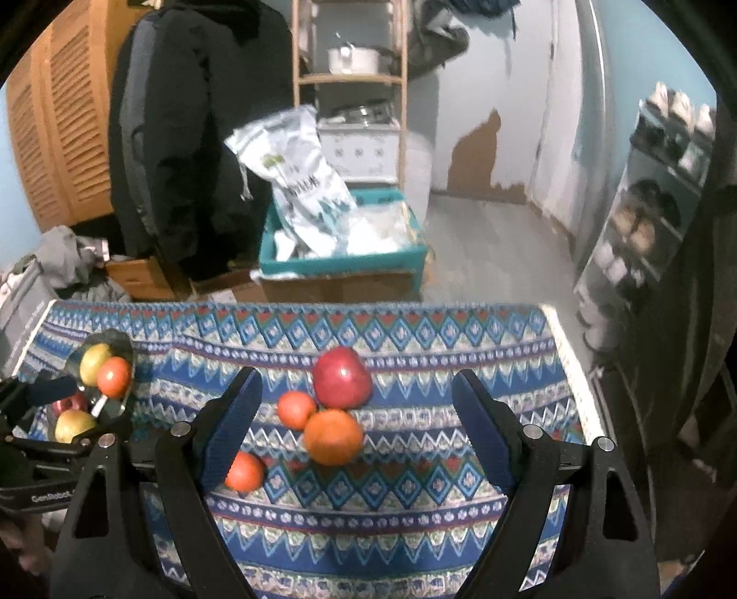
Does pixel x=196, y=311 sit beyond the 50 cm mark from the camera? no
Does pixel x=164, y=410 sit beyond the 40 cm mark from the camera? no
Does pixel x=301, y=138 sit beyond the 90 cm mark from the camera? no
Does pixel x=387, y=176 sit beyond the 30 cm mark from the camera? yes
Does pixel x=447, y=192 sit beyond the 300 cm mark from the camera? no
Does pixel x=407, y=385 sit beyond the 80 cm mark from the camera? no
